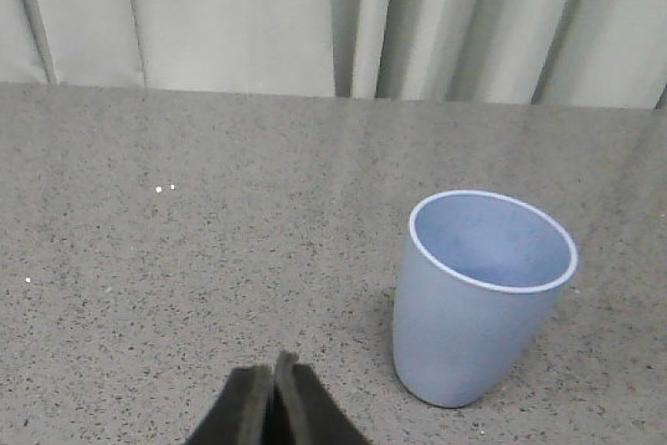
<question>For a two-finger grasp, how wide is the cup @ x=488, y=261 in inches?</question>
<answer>2.8 inches</answer>
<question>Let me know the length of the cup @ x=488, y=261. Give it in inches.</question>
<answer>4.6 inches</answer>
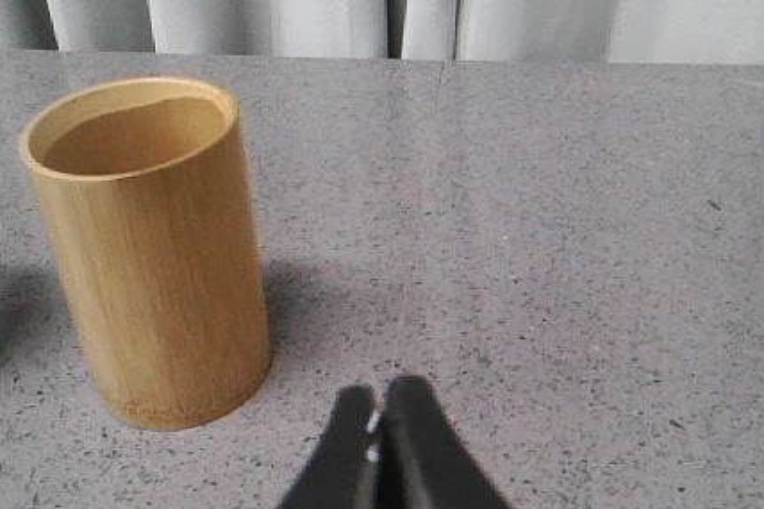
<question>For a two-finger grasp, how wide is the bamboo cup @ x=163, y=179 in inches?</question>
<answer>3.0 inches</answer>
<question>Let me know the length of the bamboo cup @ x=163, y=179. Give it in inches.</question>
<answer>5.8 inches</answer>
